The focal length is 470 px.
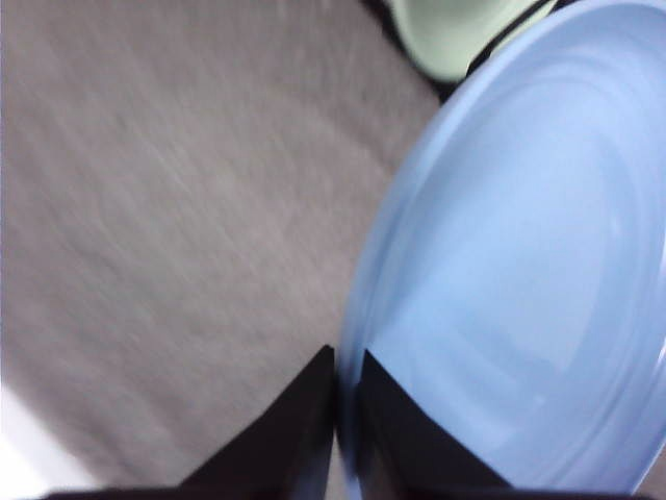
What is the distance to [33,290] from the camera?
265 millimetres

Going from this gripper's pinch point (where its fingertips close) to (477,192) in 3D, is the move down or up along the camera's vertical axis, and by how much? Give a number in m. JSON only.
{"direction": "up", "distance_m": 0.049}

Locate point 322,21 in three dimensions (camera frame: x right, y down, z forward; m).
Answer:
(-0.013, -0.153, 0.318)

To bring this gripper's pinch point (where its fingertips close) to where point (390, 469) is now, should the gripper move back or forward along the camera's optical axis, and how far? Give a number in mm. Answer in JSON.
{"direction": "back", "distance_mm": 51}

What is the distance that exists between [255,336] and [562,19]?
231 millimetres

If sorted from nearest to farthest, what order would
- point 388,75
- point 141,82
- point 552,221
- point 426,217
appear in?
1. point 426,217
2. point 552,221
3. point 141,82
4. point 388,75

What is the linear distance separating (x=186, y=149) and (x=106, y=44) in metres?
0.08

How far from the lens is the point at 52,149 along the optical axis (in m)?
0.27

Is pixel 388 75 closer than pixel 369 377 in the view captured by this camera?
No

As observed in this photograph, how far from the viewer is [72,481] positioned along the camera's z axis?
264 mm

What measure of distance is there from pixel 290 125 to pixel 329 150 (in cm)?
2.9

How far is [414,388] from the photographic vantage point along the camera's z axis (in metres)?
0.16

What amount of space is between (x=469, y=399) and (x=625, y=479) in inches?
3.71

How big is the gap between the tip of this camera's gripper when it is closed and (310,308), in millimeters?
179

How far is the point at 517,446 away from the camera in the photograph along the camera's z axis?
180 mm

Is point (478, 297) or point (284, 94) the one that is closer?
point (478, 297)

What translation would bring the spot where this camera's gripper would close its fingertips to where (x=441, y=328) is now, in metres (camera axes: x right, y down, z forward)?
(0.034, -0.002, 0.040)

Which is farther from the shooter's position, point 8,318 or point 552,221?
point 8,318

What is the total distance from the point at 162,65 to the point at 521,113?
0.751 ft

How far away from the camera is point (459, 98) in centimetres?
12.5

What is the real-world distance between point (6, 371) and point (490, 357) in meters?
0.26

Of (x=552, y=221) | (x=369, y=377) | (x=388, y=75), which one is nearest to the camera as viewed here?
(x=369, y=377)

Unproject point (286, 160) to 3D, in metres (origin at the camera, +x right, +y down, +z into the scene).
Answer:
(-0.035, -0.056, 0.301)

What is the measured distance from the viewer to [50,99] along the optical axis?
27.7cm

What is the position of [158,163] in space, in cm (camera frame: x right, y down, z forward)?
(-11.1, -5.2, 28.7)

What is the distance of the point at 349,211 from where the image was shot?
12.20 inches

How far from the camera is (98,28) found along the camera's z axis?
0.29 meters
